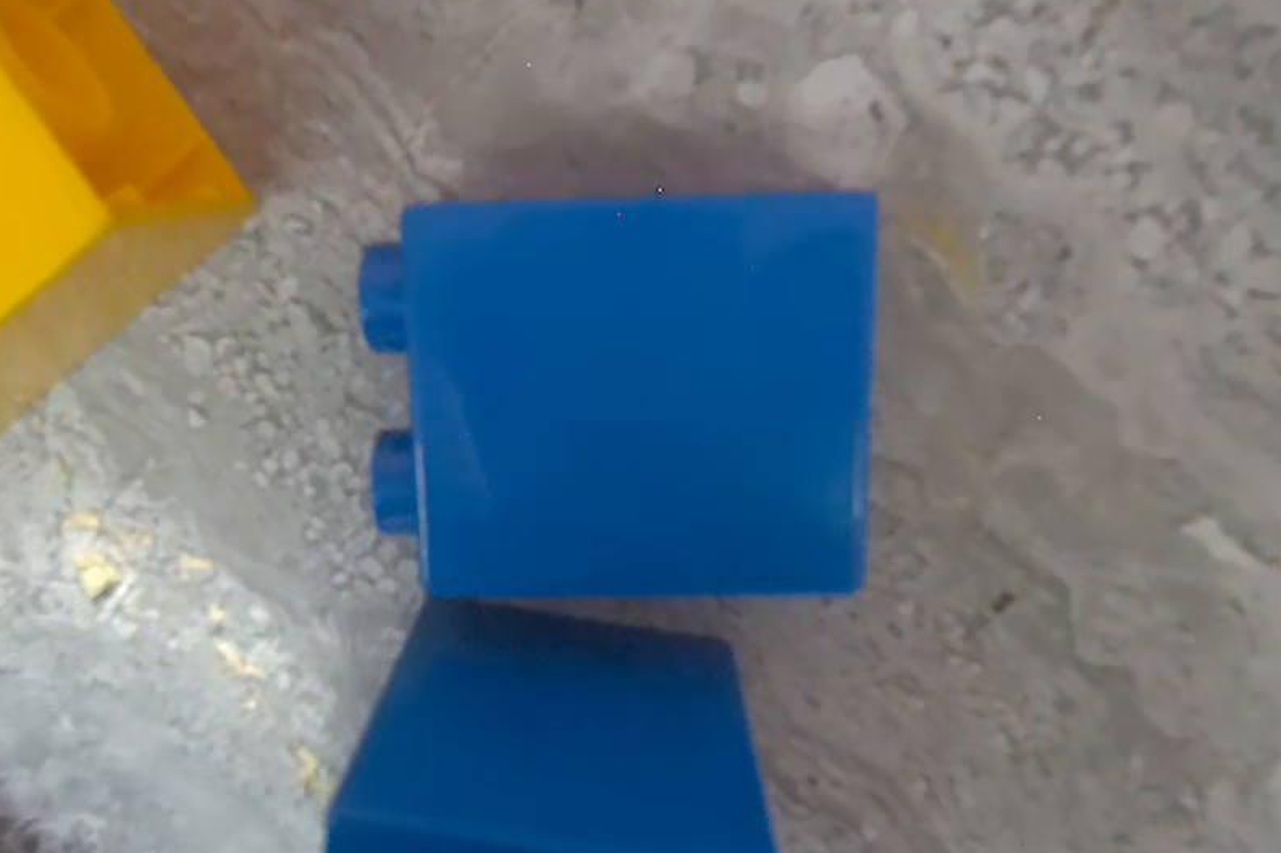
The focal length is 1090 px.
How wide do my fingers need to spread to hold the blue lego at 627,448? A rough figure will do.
4 cm
